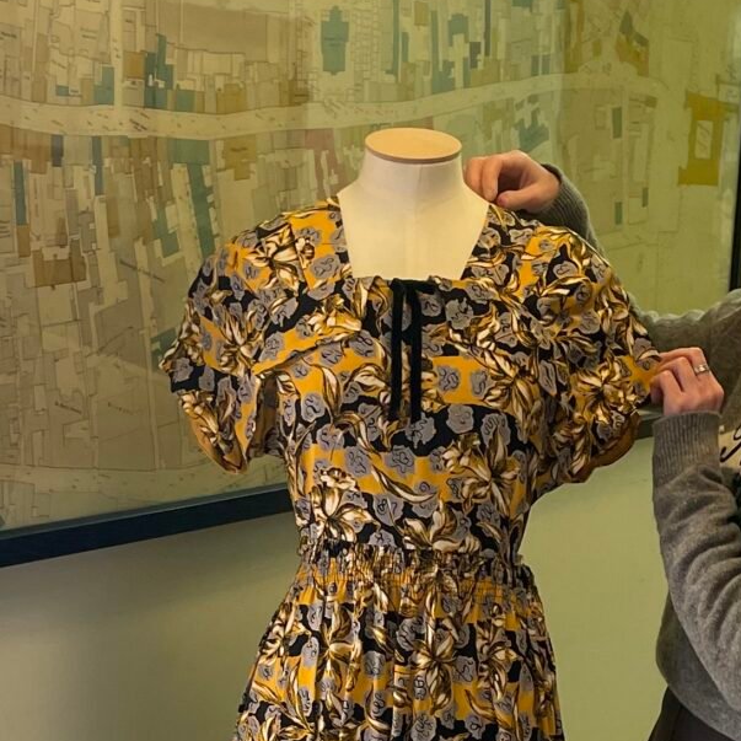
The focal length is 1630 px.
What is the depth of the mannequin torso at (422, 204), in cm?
139.9
